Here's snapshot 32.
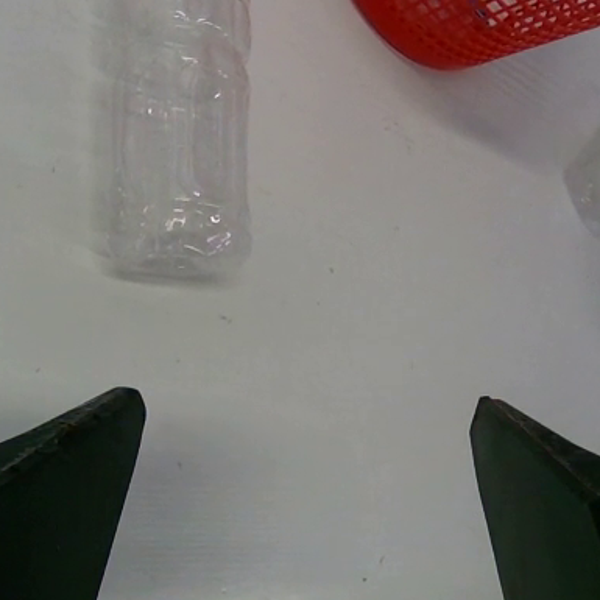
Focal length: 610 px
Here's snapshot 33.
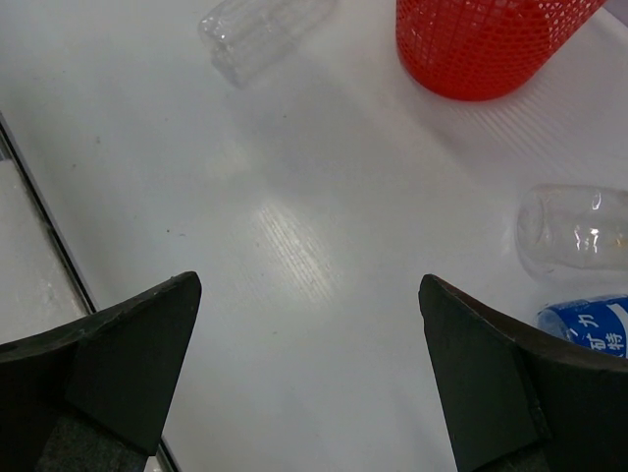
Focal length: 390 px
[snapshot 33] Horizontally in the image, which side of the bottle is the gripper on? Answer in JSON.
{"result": "left"}
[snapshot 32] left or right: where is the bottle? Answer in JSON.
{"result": "left"}
